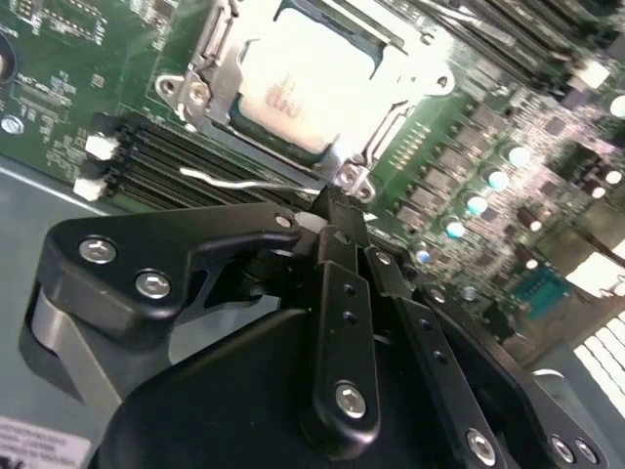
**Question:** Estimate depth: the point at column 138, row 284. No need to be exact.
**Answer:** About 7 centimeters

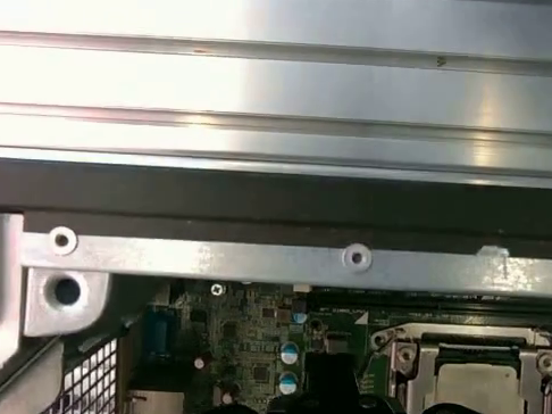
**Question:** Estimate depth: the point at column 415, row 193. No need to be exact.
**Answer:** About 7 centimeters

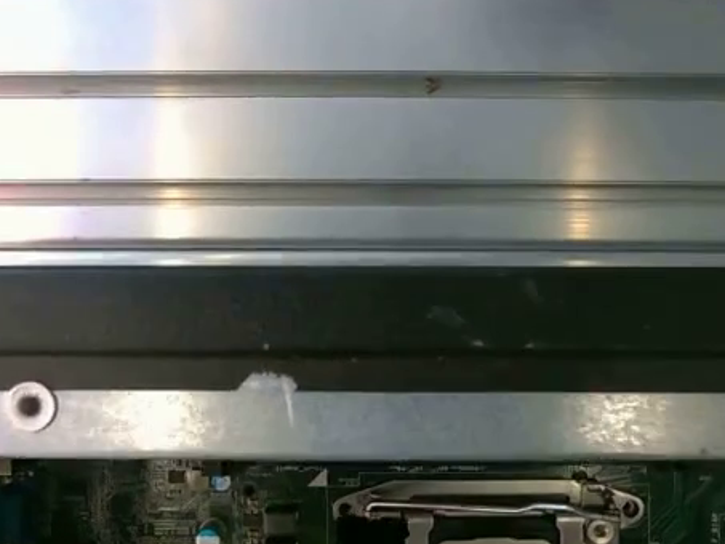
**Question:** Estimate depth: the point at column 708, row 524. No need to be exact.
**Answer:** About 21 centimeters

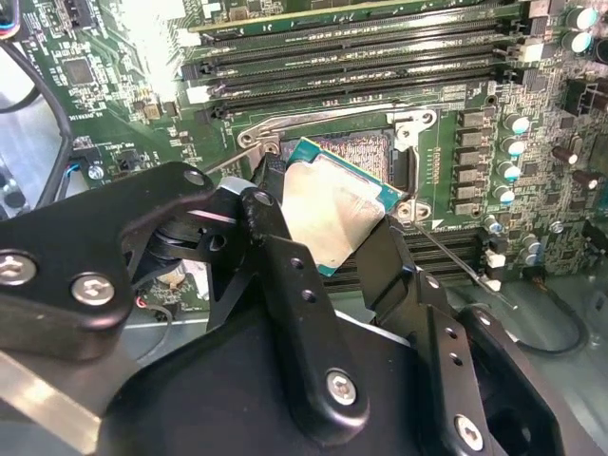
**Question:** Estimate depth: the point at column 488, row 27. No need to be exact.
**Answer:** About 17 centimeters

